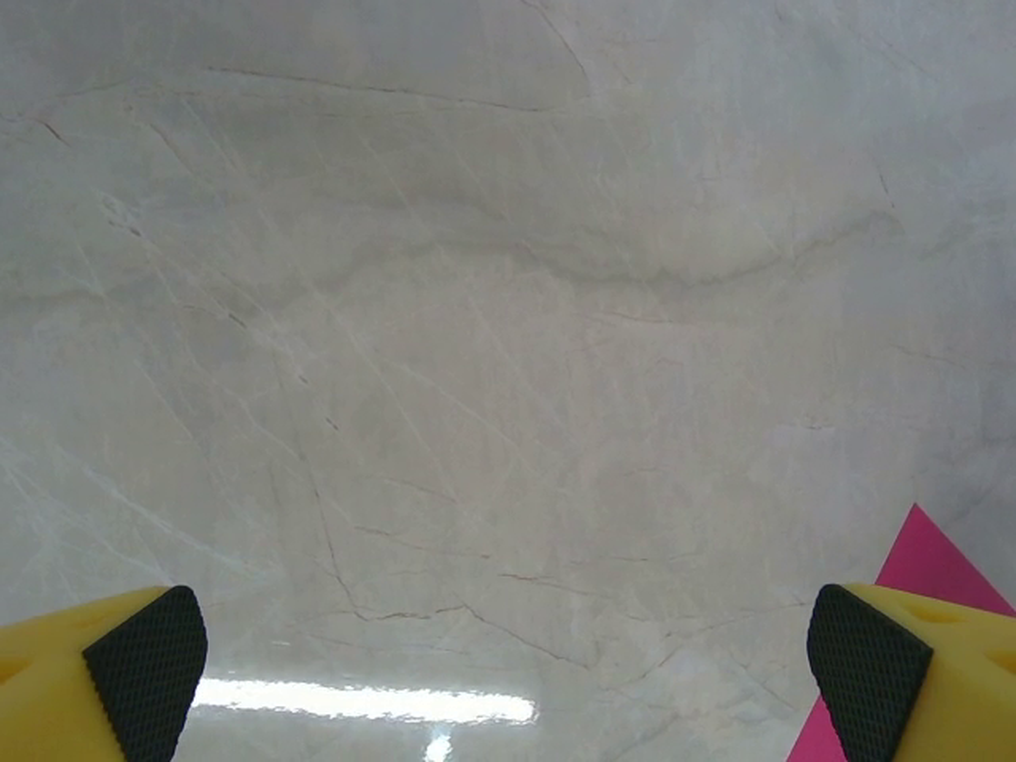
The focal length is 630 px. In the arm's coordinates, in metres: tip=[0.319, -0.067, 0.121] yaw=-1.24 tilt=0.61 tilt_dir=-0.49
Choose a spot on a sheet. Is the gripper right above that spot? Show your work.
Sheet: at (926, 554)
Spot straight below the gripper: (341, 485)
Error right in the picture ≈ 0.297 m
Error up in the picture ≈ -0.068 m
Picture right, in the arm's axes = (cos(yaw), sin(yaw)) = (cos(-1.24), sin(-1.24)) = (0.325, -0.946)
Picture up, in the arm's axes = (-sin(yaw), cos(yaw)) = (0.946, 0.325)
Move = error right × picture right + error up × picture up = 0.297 × (0.325, -0.946) + (-0.068) × (0.946, 0.325) = (0.032, -0.303) m
Target = tip + move = (0.319, -0.067) + (0.032, -0.303) = (0.351, -0.370) m
Distance to move = √(0.032² + (-0.303)²) = 0.305 m
Lined up (within 0.02 m)? 0.305 ≥ 0.02, so no
